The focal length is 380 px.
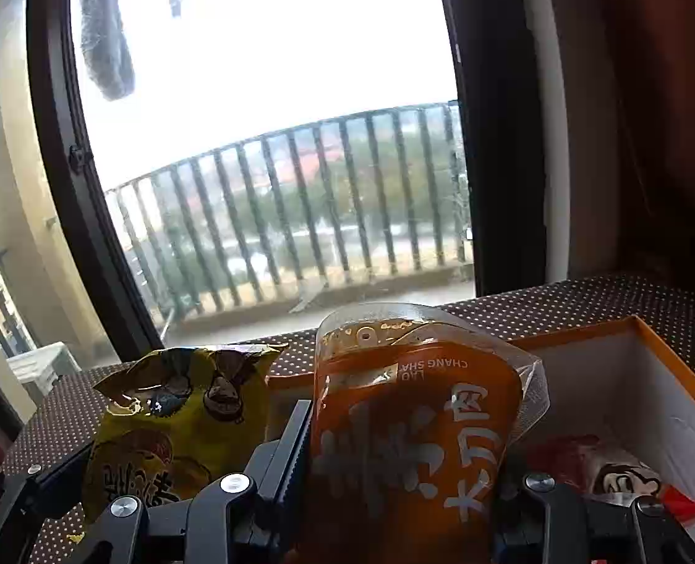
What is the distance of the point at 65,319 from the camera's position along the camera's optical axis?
1877 mm

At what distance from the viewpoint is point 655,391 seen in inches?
7.42

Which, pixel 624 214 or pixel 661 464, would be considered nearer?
pixel 661 464

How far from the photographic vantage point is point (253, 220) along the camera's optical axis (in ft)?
2.17

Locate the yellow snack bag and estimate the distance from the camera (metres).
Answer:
[172,429], 0.109 metres

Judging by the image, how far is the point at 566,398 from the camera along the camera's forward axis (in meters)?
0.24

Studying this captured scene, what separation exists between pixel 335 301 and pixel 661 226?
575 millimetres

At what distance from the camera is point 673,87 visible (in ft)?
0.89

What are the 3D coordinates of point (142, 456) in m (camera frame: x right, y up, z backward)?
(-0.074, -0.059, -0.109)

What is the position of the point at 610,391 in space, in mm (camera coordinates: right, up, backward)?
(204, -83, -237)

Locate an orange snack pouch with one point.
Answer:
(407, 466)

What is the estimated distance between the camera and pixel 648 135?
1.074 ft

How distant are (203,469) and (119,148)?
67.8 centimetres

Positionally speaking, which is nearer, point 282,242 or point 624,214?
point 624,214

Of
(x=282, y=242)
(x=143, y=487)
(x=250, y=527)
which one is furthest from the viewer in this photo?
(x=282, y=242)

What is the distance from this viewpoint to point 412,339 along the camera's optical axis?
9.6 cm

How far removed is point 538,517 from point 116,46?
793mm

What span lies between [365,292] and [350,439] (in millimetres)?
644

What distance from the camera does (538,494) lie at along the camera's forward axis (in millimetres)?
63
